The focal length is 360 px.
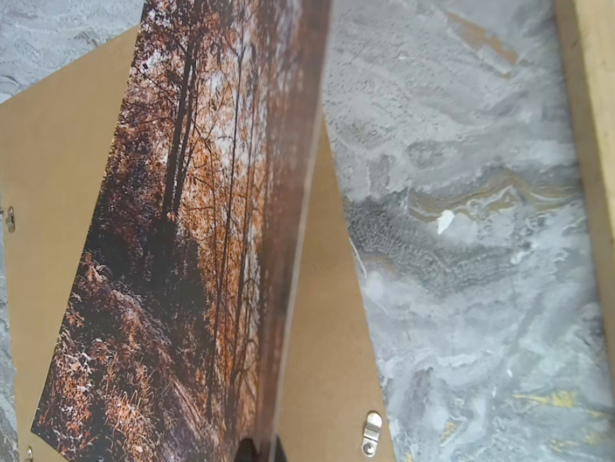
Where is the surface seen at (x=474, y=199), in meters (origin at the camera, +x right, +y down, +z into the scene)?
(0.088, -0.015, 0.211)

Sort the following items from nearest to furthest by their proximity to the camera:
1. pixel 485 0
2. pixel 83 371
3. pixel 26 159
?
pixel 485 0 < pixel 83 371 < pixel 26 159

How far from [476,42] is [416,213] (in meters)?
0.093

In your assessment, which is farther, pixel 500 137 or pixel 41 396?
pixel 41 396

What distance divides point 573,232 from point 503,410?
0.090 metres

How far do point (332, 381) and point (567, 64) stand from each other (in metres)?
0.197

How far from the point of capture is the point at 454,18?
8.82 inches

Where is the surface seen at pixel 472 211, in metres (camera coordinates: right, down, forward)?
(0.087, -0.009, 0.210)

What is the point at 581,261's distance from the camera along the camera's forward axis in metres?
0.197

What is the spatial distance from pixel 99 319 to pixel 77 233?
78 millimetres

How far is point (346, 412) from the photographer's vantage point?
0.212m

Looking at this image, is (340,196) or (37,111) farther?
(37,111)

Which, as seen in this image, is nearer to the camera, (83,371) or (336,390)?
(336,390)

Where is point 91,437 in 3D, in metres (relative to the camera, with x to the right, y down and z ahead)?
(-0.159, 0.142, 0.241)

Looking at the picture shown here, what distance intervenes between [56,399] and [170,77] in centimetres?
24.2

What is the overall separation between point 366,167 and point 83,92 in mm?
247

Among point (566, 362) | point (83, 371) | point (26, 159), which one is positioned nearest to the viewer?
point (566, 362)

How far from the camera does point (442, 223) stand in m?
0.213

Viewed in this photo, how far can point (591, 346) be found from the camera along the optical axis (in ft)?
0.627

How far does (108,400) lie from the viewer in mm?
236

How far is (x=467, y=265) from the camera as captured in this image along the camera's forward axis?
0.681 feet

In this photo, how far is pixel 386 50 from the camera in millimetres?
231

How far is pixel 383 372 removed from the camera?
211 millimetres
